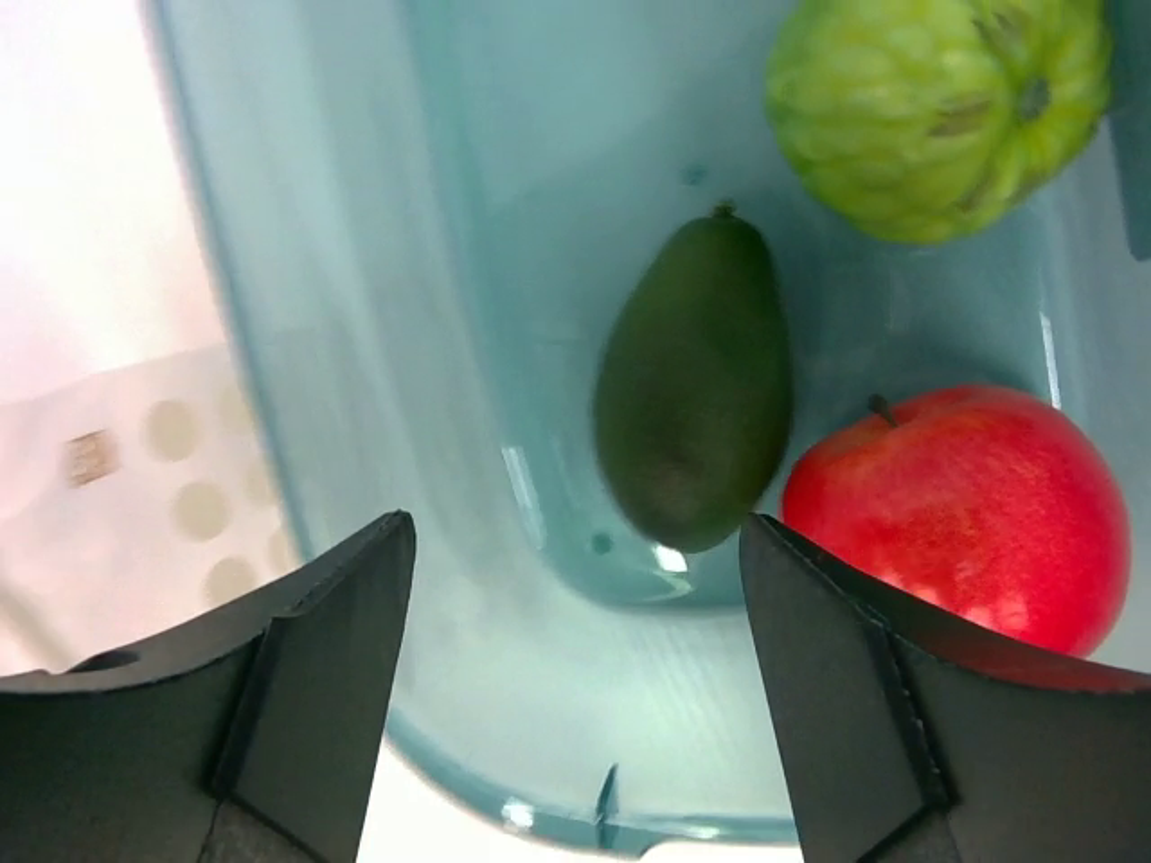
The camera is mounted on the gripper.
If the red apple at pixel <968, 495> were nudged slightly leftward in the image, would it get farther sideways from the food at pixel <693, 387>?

no

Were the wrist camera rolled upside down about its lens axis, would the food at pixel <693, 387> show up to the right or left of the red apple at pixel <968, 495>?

right

